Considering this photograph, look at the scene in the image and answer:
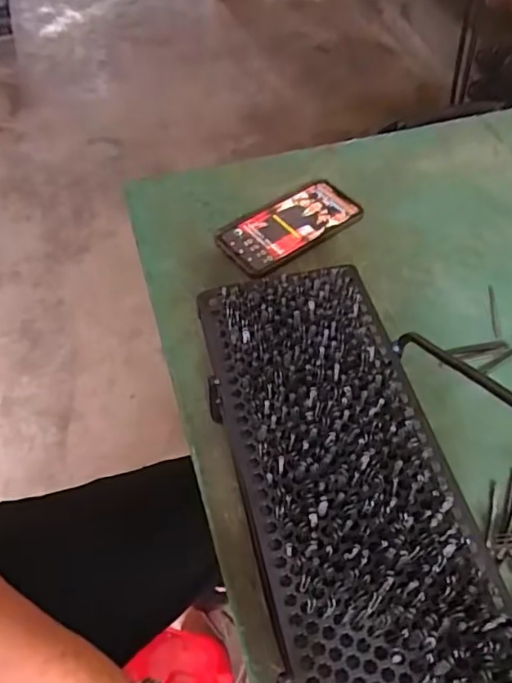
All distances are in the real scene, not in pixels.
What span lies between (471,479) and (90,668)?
32.2cm

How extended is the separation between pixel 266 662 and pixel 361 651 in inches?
3.52

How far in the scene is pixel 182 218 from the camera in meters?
0.659

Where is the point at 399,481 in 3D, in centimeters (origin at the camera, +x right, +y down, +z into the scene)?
(9.9, 9.6, 37.4)

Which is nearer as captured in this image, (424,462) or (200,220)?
(424,462)

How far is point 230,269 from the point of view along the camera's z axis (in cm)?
59.9

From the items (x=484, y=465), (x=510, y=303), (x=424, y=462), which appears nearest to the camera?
(x=424, y=462)

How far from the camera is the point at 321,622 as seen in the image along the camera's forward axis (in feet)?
1.068

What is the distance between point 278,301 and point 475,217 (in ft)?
1.001

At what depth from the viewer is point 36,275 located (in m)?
1.545

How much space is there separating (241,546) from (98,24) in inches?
89.21

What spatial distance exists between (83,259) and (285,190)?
0.967 meters

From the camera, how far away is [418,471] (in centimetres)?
37.4

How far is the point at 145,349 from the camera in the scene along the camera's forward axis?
1300 mm

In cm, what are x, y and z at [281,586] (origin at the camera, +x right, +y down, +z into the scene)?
(1.6, 15.3, 33.8)

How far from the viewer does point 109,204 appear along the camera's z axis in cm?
148.7

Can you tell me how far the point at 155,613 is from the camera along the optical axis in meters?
0.496

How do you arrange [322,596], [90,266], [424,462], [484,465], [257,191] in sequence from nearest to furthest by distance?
1. [322,596]
2. [424,462]
3. [484,465]
4. [257,191]
5. [90,266]

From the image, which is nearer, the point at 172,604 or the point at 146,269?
the point at 172,604

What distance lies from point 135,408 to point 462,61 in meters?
0.986

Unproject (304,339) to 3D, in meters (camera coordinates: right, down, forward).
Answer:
(0.039, -0.001, 0.443)

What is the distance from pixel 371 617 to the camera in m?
0.324

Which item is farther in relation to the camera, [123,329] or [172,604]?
[123,329]
